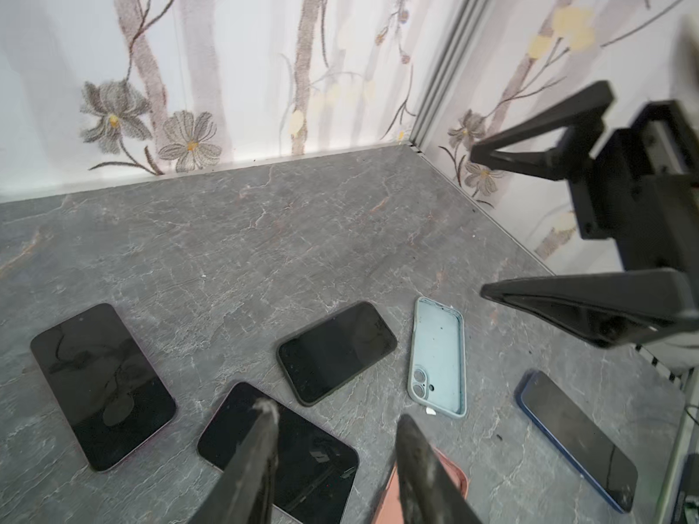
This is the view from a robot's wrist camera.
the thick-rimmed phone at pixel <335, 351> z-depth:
36.4 centimetres.
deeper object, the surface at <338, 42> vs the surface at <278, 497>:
The surface at <338, 42>.
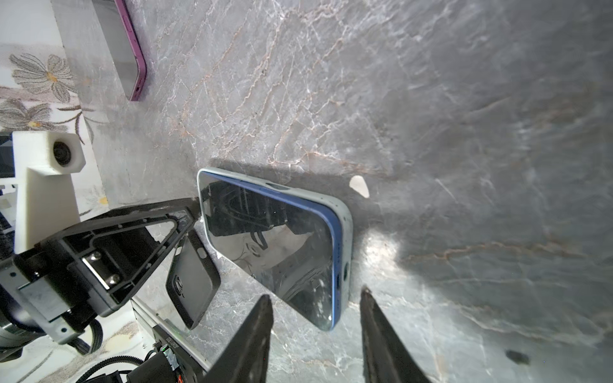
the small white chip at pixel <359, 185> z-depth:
11.3 centimetres.
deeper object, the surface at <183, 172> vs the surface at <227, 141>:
The surface at <183, 172>.
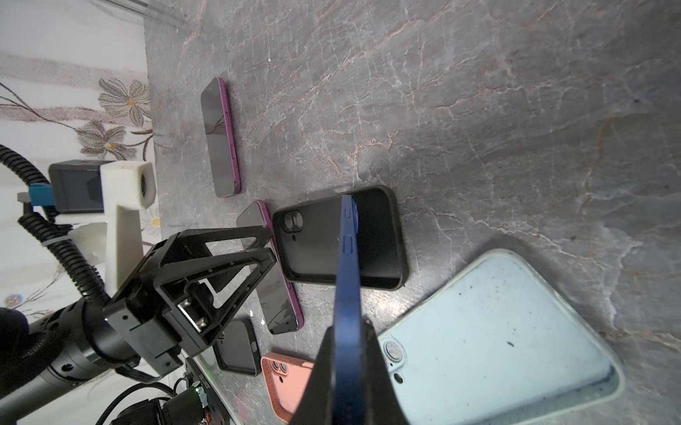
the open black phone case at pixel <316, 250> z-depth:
23.6 centimetres.
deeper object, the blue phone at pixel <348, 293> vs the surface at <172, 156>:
The surface at <172, 156>.
